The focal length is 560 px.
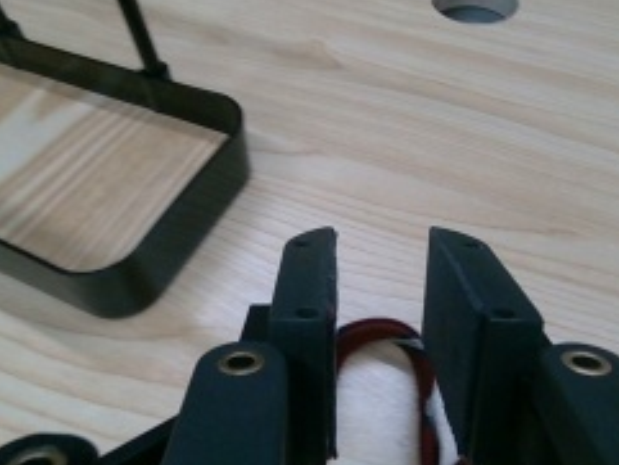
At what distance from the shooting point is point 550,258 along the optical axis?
20.9cm

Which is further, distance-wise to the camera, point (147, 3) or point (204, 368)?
point (147, 3)

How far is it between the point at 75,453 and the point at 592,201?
0.721ft

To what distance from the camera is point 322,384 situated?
77 mm

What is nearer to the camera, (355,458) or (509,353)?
(509,353)

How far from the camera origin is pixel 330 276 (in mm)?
90

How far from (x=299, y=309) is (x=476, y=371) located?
26 mm

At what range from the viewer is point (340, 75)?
0.943 feet

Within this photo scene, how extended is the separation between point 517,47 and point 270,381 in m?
0.279

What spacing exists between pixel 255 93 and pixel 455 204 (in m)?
0.118

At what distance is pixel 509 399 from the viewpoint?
0.076 m

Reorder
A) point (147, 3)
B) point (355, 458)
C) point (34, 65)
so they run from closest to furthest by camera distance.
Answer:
point (355, 458)
point (34, 65)
point (147, 3)

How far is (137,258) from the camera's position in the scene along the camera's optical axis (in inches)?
7.40

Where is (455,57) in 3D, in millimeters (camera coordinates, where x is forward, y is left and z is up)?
(290, -76, 91)

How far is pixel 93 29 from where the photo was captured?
13.03 inches

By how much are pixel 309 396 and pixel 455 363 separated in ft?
0.078

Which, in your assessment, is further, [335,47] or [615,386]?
[335,47]

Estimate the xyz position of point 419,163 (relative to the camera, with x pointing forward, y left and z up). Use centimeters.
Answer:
(24.4, -4.9, 3.0)

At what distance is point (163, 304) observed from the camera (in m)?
0.208

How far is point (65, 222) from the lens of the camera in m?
0.226

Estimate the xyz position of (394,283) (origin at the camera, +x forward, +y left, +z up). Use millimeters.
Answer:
(206, -32, -19)

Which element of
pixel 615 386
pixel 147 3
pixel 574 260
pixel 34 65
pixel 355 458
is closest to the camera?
pixel 615 386

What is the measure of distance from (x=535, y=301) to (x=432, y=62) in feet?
0.482
